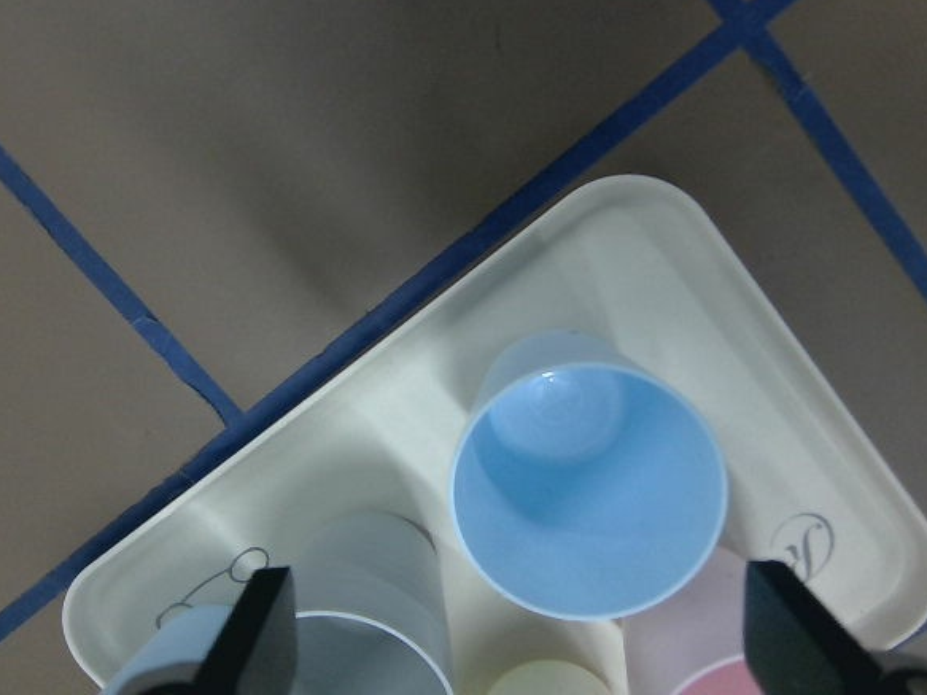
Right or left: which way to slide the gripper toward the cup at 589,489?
The answer is right.
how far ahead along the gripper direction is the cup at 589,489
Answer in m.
About 0.09 metres, forward only.
